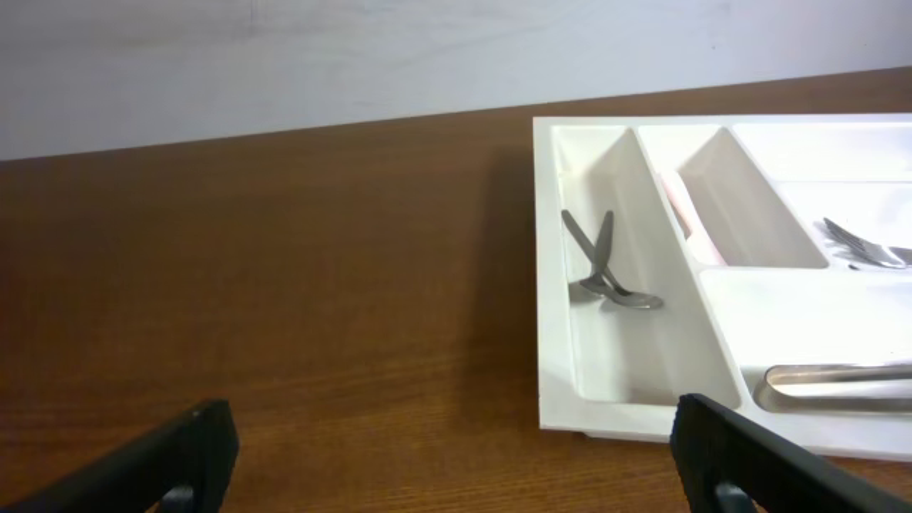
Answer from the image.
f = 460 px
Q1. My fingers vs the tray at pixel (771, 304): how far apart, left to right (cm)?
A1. From here, 19.3 cm to the right.

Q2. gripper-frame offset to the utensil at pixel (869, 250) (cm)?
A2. It's 31.1 cm to the right, 7.5 cm down and 24.3 cm forward.

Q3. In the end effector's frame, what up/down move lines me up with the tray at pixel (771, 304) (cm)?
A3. For the arm to point straight at the tray at pixel (771, 304), its up/down shift in the gripper's frame is 7.7 cm down.

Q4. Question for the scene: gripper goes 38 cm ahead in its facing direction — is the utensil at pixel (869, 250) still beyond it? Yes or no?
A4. no

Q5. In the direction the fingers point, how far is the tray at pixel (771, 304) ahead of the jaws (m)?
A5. 0.170 m in the pointing direction.

